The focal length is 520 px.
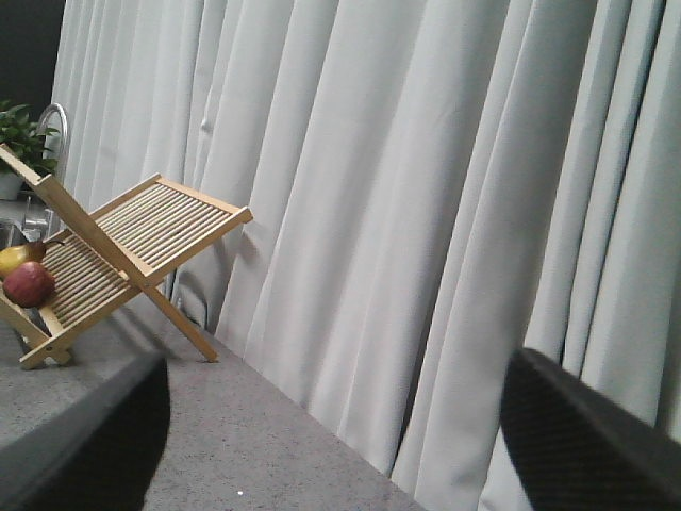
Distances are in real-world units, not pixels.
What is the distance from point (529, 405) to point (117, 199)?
1181 millimetres

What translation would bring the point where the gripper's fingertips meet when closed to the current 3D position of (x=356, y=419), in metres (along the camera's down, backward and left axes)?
(0.212, -0.608, -0.017)

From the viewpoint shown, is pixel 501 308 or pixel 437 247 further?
pixel 437 247

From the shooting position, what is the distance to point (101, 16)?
1693 mm

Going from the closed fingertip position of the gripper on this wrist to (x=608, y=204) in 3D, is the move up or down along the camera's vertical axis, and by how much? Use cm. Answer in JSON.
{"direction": "up", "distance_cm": 6.8}

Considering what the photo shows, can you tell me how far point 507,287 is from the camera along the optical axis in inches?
23.18

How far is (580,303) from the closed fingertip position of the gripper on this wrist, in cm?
44.5

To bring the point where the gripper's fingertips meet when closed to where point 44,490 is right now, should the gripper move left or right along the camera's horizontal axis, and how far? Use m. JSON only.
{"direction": "left", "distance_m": 0.040}

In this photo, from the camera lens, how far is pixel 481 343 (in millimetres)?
591

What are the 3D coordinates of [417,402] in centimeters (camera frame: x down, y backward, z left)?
(19.8, -65.1, -9.1)

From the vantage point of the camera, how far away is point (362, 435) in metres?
0.717

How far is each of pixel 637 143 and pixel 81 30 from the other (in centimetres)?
192.3

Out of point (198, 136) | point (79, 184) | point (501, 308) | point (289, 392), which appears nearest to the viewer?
point (501, 308)

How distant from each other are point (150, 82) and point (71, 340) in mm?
849

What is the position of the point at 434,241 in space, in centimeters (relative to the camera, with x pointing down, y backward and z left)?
(-0.4, -66.4, -11.5)

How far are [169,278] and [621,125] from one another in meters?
0.968

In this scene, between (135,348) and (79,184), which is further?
(79,184)

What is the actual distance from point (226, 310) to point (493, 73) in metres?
0.652

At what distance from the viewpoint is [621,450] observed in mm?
75

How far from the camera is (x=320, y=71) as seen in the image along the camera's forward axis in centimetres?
86.8

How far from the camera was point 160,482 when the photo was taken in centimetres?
55.8

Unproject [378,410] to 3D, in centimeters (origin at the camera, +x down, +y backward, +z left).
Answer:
(22.2, -69.7, -4.5)

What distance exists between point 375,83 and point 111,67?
1.188m

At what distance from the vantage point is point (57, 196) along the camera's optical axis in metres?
0.709

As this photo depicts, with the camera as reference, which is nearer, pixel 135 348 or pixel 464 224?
pixel 464 224

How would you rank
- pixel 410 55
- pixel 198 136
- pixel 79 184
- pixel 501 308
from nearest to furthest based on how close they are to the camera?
1. pixel 501 308
2. pixel 410 55
3. pixel 198 136
4. pixel 79 184

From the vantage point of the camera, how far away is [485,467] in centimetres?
59.2
